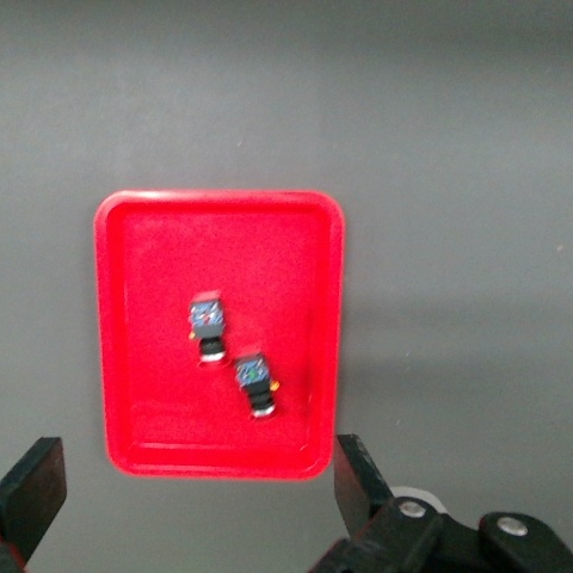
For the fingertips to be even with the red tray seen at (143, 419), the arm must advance 389 millimeters.
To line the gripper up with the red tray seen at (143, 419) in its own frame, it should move 96 millimeters to the left and 128 millimeters down.
